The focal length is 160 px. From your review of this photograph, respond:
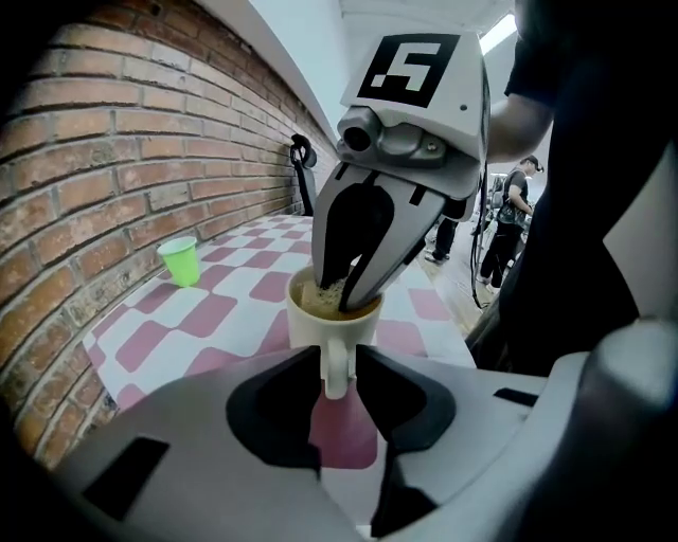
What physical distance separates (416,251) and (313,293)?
0.084 metres

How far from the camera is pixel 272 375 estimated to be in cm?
6.3

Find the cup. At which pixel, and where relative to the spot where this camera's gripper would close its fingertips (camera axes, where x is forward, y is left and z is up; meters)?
(318, 328), offset (0.011, 0.025, 0.007)

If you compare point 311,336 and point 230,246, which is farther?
point 230,246

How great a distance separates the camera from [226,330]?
0.180m

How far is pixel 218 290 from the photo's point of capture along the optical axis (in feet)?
0.801

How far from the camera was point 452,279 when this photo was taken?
198.0cm

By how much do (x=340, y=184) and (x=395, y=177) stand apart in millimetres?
46

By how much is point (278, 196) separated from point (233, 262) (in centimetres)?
62.4

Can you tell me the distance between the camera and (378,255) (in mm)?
103

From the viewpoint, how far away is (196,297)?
0.218 m

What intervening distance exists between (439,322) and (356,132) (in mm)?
276

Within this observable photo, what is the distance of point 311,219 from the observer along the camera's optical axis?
72.2 centimetres

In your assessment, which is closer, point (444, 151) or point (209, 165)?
point (444, 151)

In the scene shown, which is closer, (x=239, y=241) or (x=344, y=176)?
(x=344, y=176)

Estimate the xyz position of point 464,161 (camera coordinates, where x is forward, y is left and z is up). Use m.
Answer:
(0.070, -0.074, 0.065)

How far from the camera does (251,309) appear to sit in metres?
0.220

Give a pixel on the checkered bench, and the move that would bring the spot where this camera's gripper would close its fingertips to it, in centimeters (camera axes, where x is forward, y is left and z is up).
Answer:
[212,317], offset (8.3, 19.4, -1.5)

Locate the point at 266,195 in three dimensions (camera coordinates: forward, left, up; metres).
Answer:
(0.695, 0.356, 0.364)
